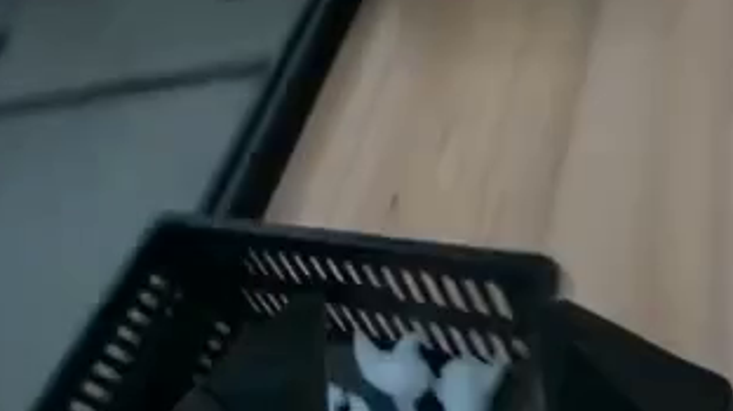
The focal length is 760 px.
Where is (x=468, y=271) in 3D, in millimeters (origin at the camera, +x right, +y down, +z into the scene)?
(27, 17, 197)

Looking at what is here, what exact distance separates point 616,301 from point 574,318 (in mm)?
138

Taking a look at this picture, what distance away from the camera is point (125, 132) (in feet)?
7.324

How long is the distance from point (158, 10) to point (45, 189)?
2.530 ft

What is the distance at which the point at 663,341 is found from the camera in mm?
211

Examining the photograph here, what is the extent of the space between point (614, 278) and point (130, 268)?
159mm

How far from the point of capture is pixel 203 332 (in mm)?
277

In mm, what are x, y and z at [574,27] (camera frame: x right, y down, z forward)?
(86, -73, 308)

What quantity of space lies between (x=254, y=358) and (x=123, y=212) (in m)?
1.993

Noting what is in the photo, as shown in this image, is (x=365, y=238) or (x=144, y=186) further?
(x=144, y=186)

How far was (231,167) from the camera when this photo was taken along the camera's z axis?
33.6 centimetres

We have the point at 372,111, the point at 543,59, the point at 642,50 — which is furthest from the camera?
the point at 372,111

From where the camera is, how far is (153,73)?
93.25 inches

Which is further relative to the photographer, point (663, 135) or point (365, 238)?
point (663, 135)

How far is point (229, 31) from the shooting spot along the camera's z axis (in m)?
2.308

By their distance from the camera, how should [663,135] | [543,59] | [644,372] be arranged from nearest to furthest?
[644,372] → [663,135] → [543,59]

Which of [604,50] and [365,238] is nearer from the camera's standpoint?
[365,238]

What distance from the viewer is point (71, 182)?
2.206 m

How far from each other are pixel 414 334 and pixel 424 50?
6.38 inches

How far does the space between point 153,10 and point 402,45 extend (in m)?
2.508

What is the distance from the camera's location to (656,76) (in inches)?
10.68

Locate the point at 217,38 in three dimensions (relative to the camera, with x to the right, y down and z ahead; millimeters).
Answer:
(-445, -501, 2310)

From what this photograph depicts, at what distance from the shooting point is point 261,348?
8.6 cm
